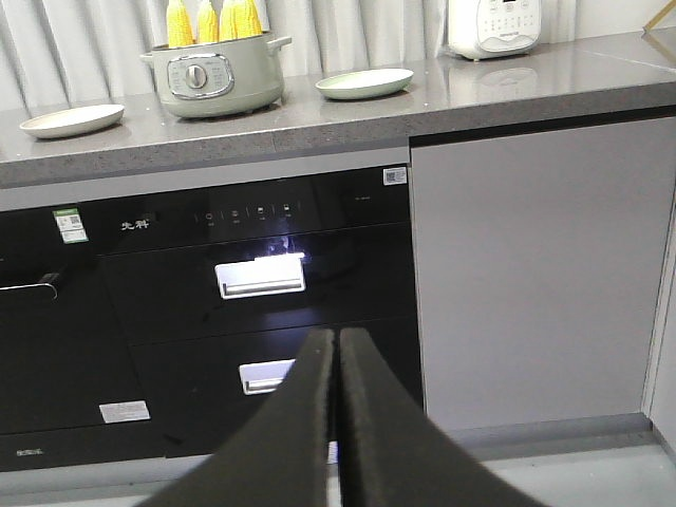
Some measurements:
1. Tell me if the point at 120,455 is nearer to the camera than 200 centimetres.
Yes.
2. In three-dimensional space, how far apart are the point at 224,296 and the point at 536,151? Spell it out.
Sixty-three centimetres.
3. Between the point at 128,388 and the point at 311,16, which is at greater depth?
The point at 311,16.
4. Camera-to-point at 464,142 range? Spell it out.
Eighty-nine centimetres.
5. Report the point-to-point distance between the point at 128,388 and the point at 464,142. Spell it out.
Eighty-five centimetres.
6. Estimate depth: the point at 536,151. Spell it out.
Eighty-nine centimetres.
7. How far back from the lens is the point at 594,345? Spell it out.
One hundred eight centimetres.
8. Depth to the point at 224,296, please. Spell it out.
One hundred two centimetres.
